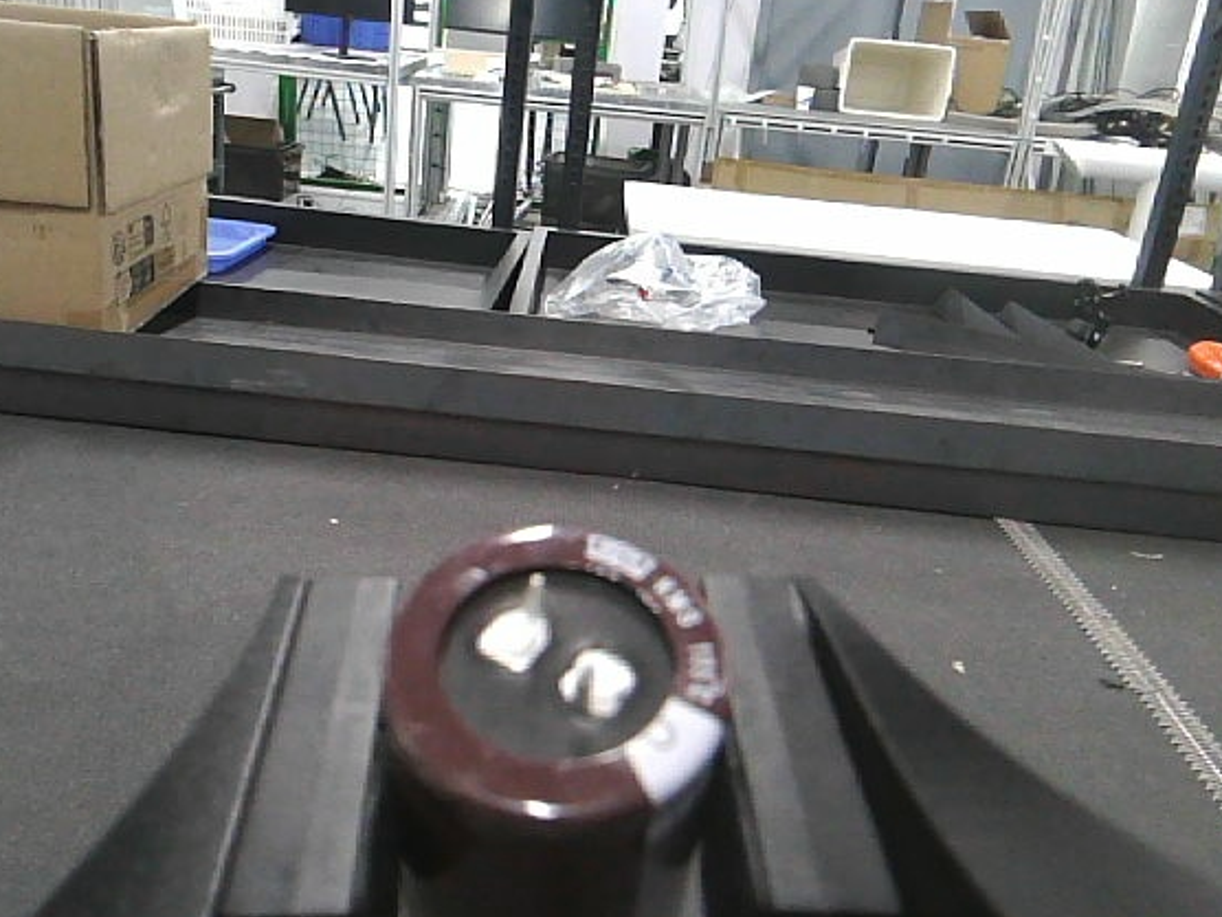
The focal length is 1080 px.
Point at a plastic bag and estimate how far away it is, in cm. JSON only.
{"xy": [638, 280], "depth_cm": 153.0}
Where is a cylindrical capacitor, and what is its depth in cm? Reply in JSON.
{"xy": [559, 698], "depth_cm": 8.6}
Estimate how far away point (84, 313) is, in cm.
85.8
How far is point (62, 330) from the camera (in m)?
0.811
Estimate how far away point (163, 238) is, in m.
0.962
